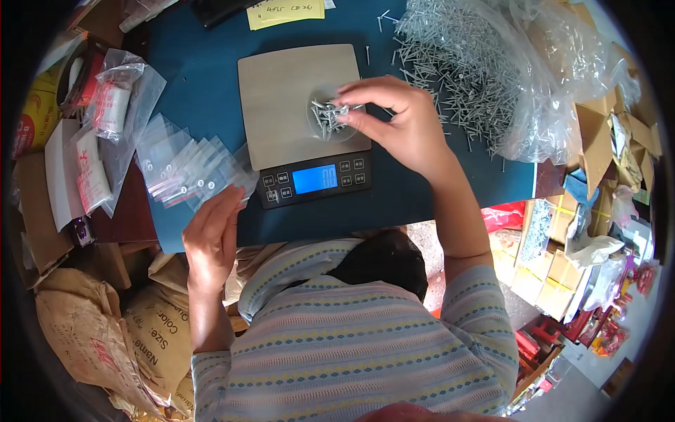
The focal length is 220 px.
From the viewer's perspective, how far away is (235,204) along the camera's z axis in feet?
0.700

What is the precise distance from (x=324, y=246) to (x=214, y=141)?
23.2cm

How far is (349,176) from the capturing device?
303 mm

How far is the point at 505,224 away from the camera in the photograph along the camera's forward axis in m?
0.613

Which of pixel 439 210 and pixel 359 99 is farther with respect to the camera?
pixel 439 210

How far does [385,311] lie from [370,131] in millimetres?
197

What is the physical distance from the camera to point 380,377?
16.1cm

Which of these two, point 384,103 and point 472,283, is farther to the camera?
point 472,283

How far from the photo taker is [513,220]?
2.027 feet

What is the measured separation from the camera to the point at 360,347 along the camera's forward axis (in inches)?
7.53

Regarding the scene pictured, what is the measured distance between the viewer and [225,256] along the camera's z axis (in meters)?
0.214

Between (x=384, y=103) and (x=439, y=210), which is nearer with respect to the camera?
(x=384, y=103)

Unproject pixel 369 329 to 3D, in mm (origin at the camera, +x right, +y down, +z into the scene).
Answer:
(35, 131, 210)

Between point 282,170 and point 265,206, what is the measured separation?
59 millimetres

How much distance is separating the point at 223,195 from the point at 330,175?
146 millimetres

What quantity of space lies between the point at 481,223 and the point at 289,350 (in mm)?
288

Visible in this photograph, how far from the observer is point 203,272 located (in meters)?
0.201

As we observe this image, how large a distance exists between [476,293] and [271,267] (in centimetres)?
30.2

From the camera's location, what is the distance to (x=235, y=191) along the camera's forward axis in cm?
22.1

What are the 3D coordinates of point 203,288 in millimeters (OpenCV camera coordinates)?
(-162, 95, 213)

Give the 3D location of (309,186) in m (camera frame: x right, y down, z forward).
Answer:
(-0.039, -0.032, 0.296)
